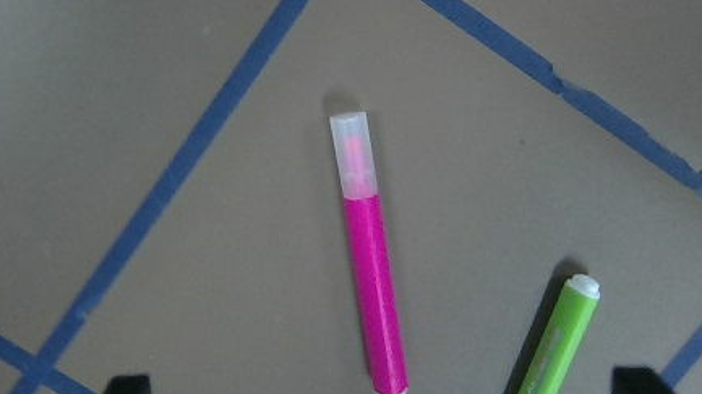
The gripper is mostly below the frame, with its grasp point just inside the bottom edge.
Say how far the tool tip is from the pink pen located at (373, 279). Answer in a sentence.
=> Right now, the pink pen located at (373, 279) is 169 millimeters from the gripper tips.
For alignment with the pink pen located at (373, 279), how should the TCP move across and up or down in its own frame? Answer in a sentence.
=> Move the gripper 10 millimeters to the right and 32 millimeters down.
